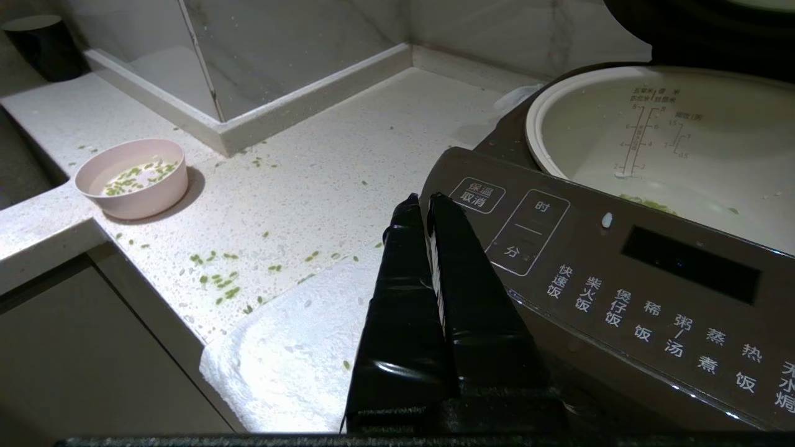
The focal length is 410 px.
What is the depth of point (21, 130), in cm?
69.2
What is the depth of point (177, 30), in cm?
48.9
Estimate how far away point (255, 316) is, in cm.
36.9
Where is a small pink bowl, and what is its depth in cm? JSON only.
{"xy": [145, 202], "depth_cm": 45.8}
